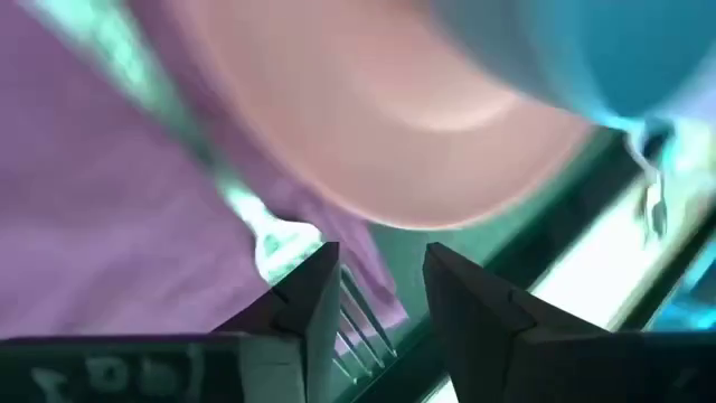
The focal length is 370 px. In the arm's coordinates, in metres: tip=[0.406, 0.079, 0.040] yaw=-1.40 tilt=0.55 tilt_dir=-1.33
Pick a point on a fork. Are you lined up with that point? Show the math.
Fork: pixel (285, 245)
Where the gripper would land: (324, 217)
Gap right in the picture ≈ -0.018 m
Gap up in the picture ≈ -0.008 m
Picture right, in the arm's axes = (cos(yaw), sin(yaw)) = (cos(-1.40), sin(-1.40)) = (0.170, -0.985)
Picture up, in the arm's axes = (-sin(yaw), cos(yaw)) = (0.985, 0.170)
Move = gap right × picture right + gap up × picture up = -0.018 × (0.170, -0.985) + (-0.008) × (0.985, 0.170) = (-0.011, 0.016) m
New position = tip + move = (0.406, 0.079) + (-0.011, 0.016) = (0.395, 0.095) m
Length of the move = √((-0.011)² + 0.016²) = 0.019 m
Lined up (within 0.02 m)? 0.019 < 0.02, so yes
